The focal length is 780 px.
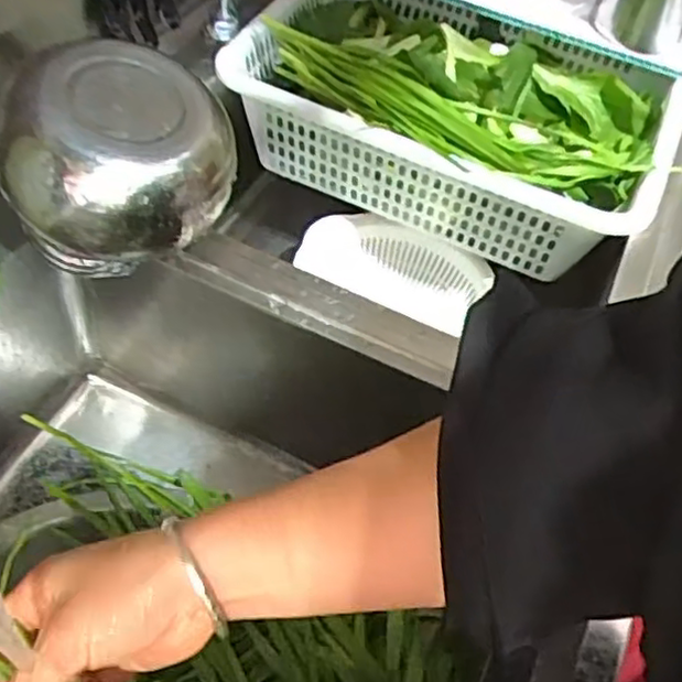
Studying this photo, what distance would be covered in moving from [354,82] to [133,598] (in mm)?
557

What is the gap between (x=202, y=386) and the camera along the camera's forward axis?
70.4 centimetres

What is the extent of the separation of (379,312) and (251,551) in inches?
10.55

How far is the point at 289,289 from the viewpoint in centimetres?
58.9

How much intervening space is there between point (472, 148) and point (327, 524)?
0.464 meters

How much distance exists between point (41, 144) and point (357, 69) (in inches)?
14.18

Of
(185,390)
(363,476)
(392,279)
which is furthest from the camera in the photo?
(392,279)

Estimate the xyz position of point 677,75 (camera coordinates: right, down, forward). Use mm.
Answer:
(363, -287, 863)

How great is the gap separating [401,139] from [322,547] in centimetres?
46.3

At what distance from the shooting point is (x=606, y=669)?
1.413 ft

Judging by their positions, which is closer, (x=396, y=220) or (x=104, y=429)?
(x=104, y=429)

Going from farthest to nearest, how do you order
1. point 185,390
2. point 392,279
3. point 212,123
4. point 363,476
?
point 392,279 → point 185,390 → point 212,123 → point 363,476

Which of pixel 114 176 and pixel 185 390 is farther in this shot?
pixel 185 390

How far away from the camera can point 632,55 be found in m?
0.882

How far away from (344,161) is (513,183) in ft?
0.593

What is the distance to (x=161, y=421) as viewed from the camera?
73.2cm

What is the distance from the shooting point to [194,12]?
85.3cm

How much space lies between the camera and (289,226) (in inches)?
36.73

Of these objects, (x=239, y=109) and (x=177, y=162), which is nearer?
(x=177, y=162)

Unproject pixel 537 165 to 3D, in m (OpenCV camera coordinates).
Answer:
(0.178, -0.159, 0.718)

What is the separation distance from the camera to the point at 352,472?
36.7 centimetres

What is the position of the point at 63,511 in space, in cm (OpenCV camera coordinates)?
(-20.8, 12.8, 57.7)

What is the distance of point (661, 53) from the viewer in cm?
87.0
